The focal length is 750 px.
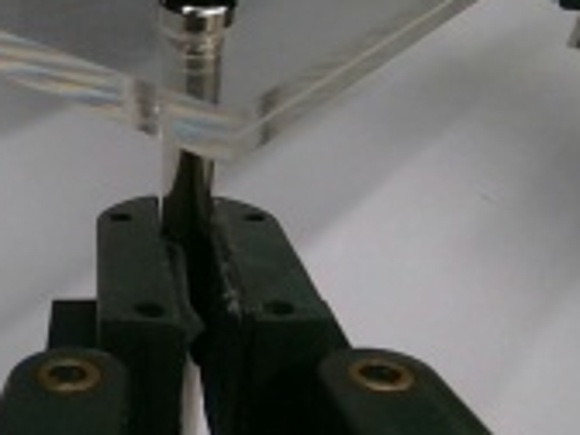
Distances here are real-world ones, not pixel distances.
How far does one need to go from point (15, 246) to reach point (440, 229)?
149 millimetres

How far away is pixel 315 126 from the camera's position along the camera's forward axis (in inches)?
11.30

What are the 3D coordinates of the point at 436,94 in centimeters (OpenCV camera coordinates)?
(5.9, -5.0, 33.5)

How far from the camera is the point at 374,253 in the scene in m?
0.25

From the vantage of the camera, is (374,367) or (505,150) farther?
(505,150)

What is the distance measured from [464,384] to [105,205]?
11.9cm

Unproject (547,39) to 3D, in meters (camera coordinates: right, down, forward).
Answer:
(0.124, -0.088, 0.413)

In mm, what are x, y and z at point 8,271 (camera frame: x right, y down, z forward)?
(-74, 14, 189)

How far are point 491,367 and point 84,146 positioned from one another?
143mm

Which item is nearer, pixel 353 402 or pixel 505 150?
pixel 353 402

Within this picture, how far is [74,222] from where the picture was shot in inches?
8.24

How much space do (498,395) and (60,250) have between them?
5.37 inches

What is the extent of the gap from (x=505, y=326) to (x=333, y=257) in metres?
0.06

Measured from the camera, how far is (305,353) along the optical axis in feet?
0.25

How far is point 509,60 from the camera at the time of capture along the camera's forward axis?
0.38 meters

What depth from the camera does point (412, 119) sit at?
31.5 centimetres

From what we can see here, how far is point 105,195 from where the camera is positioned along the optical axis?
221 mm

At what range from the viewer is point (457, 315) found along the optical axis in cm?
25.2

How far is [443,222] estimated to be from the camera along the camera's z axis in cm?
28.0
